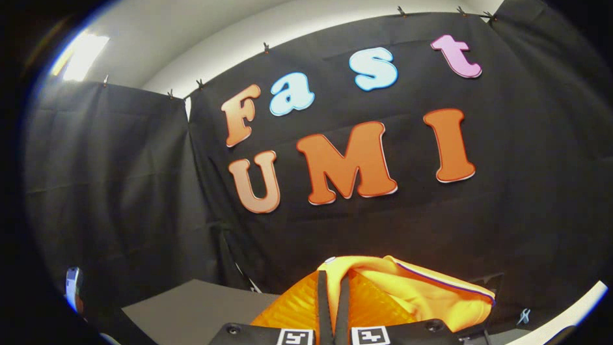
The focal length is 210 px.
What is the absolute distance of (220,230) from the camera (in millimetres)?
1089

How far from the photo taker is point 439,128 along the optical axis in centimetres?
69.4

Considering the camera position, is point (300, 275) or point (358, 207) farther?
point (300, 275)

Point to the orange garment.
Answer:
[412, 300]

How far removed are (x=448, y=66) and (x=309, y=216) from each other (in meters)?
1.030

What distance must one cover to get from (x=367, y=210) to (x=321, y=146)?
36.1 centimetres

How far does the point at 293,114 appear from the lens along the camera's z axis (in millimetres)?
952

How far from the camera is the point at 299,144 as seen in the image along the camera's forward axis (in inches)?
36.46

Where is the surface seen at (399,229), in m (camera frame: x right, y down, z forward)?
(0.363, 0.257, 0.739)

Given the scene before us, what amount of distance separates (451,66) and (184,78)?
6.210 ft

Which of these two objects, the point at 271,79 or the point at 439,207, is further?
the point at 271,79

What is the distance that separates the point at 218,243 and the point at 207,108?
94.9cm

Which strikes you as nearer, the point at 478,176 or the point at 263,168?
the point at 478,176

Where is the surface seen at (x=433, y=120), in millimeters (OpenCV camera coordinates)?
(499, -250, 707)

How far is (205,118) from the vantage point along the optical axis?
1188 mm

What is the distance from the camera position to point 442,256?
25.61 inches

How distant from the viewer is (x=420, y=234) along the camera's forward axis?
2.305ft

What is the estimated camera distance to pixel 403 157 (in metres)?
0.751
